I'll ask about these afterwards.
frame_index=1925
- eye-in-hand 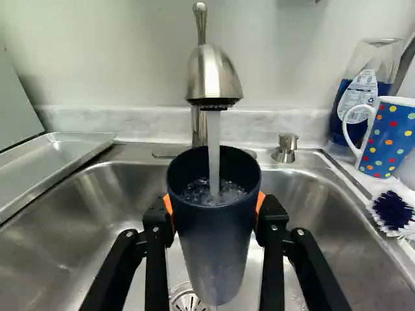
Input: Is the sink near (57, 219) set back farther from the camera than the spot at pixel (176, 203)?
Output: yep
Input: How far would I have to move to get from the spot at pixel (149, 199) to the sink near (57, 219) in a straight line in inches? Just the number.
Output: 6.9
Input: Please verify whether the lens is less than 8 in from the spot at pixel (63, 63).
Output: nope
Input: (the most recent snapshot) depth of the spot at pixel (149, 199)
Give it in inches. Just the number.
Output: 16.1
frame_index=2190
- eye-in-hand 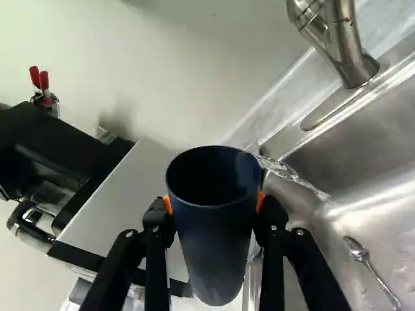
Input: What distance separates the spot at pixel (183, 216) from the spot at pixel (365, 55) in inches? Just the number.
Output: 14.2
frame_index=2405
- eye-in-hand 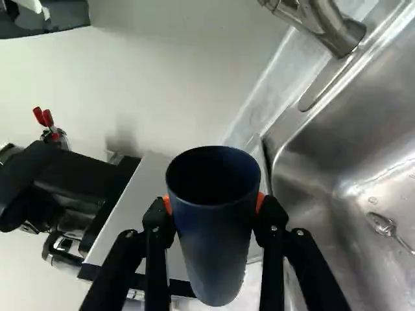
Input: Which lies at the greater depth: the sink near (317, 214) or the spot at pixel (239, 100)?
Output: spot at pixel (239, 100)
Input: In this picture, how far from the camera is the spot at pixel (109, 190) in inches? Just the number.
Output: 17.4
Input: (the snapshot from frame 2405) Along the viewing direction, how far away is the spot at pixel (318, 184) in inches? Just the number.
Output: 15.3
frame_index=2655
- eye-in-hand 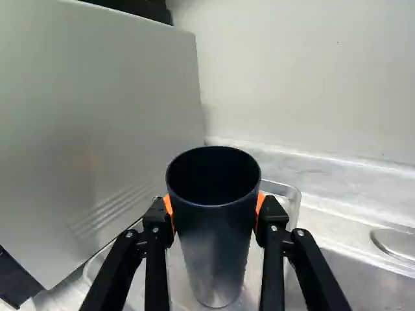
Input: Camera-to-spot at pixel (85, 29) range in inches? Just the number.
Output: 6.3
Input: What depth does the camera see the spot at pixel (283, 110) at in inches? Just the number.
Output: 13.2
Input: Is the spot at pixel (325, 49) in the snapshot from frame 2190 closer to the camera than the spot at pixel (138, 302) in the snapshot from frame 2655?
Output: nope
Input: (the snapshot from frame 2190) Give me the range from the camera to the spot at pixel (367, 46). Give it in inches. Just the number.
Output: 11.8
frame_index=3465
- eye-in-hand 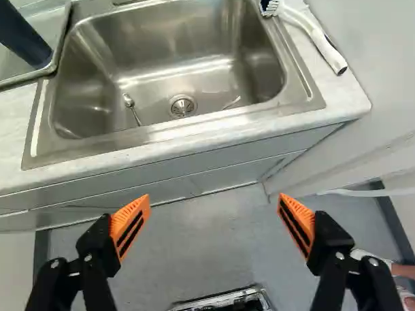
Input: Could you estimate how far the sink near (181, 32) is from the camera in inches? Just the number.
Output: 22.1
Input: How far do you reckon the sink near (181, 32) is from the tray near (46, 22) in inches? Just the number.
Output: 16.0
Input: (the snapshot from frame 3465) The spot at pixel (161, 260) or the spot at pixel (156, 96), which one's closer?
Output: spot at pixel (156, 96)
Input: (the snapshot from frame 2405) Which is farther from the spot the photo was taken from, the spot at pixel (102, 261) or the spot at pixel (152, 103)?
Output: spot at pixel (152, 103)
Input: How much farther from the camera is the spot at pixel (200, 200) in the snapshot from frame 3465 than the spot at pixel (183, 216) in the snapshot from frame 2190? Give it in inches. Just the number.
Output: 41.3
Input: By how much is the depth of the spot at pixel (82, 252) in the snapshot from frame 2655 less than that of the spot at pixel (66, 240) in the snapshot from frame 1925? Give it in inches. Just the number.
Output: 4.2
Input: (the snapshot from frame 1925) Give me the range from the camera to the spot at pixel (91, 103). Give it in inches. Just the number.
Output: 18.2
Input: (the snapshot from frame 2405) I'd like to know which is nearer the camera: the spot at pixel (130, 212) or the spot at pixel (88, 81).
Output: spot at pixel (130, 212)
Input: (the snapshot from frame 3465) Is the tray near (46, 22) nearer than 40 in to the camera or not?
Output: yep
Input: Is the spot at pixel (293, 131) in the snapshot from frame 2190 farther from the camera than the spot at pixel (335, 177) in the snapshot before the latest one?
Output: yep
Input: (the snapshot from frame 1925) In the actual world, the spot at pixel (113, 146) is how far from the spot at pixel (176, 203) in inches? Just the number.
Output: 16.9
